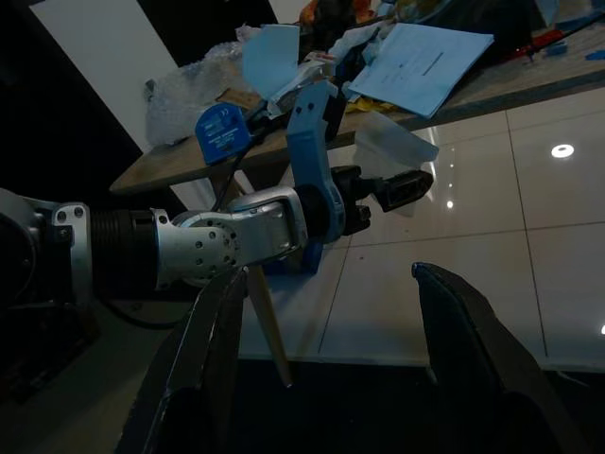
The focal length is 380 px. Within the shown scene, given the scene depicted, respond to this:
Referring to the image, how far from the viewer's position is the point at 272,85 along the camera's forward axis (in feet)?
1.95

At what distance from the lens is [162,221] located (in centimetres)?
25.8

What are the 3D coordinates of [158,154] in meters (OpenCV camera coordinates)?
(-0.290, -0.134, 0.767)

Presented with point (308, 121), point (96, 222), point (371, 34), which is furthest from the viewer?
point (371, 34)

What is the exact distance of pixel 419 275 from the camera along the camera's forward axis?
0.11 metres

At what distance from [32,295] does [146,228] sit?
73 millimetres

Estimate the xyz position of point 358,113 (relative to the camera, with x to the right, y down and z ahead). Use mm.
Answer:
(69, -131, 468)

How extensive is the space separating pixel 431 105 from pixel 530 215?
0.86 meters

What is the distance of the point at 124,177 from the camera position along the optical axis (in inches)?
29.87

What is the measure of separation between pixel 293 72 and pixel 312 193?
0.34 m

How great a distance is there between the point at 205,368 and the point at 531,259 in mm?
1096

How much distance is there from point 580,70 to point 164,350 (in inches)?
15.87

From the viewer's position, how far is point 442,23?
0.44 meters

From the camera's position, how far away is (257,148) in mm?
531

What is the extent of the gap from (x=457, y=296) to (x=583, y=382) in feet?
3.02

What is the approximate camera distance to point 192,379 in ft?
0.22

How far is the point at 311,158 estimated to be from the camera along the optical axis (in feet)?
1.02

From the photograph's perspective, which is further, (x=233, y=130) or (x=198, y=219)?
(x=233, y=130)

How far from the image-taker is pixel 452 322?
85mm

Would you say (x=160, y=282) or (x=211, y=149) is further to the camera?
(x=211, y=149)

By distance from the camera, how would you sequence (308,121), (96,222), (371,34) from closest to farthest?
(96,222) → (308,121) → (371,34)

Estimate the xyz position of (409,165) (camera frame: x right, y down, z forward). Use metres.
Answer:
(0.120, -0.063, 0.429)
